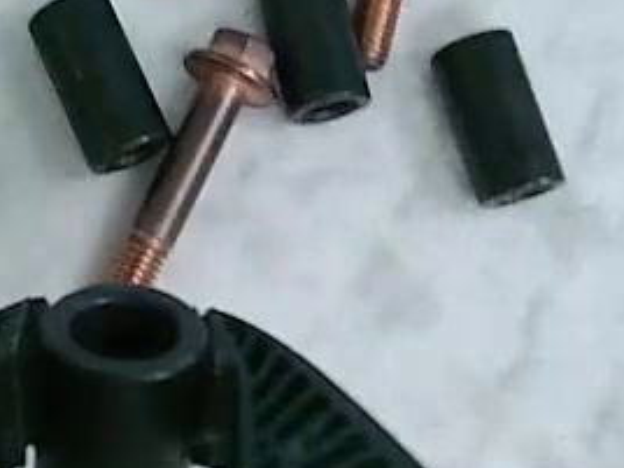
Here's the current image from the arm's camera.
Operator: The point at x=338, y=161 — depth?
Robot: around 23 centimeters
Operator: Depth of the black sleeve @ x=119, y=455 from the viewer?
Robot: around 12 centimeters
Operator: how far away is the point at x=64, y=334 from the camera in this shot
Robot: around 12 centimeters
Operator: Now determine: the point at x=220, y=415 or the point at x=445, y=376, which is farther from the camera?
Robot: the point at x=445, y=376
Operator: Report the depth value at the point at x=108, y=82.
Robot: around 20 centimeters
